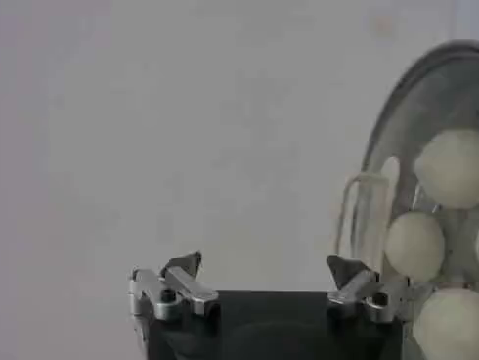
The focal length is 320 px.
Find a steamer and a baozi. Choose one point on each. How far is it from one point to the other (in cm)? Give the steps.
Steamer: pixel (448, 67), depth ≈ 27.0 cm
Baozi: pixel (457, 166), depth ≈ 27.1 cm
Gap across the image ≈ 8.4 cm
Depth gap = 27.1 - 27.0 = 0.1 cm
Straight-line distance = sqrt(gap across the image^2 + depth gap^2) = sqrt(8.4^2 + 0.1^2) = 8.4 cm
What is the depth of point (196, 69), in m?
0.61
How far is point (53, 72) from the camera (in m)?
0.59
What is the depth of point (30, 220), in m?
0.58
